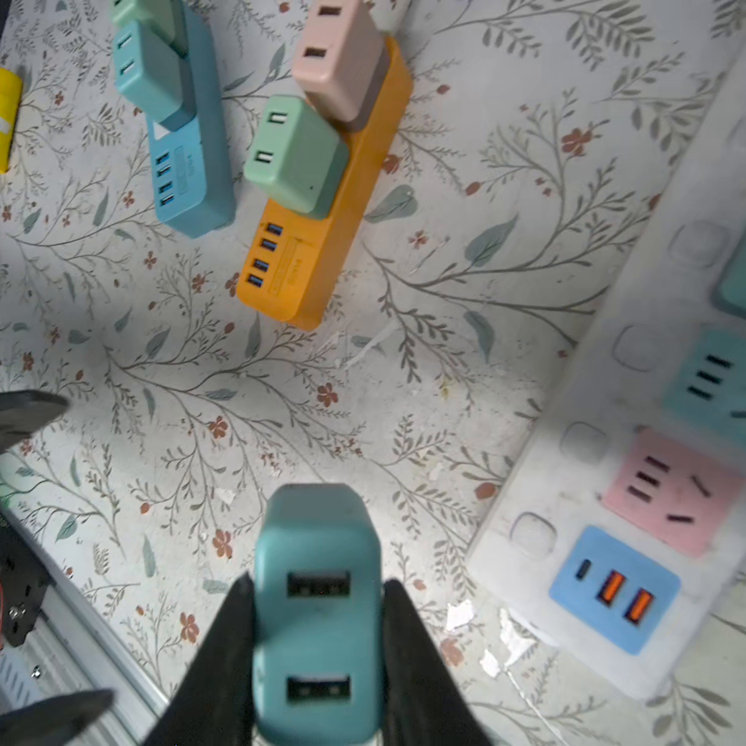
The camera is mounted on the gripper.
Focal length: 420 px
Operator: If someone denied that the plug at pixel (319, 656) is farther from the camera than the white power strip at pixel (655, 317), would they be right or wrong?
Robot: right
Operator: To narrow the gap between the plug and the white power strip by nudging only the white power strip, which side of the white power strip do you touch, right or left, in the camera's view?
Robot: right
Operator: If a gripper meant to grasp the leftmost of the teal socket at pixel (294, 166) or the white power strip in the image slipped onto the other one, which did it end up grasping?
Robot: the white power strip
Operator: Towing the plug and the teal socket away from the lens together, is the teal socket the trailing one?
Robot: no
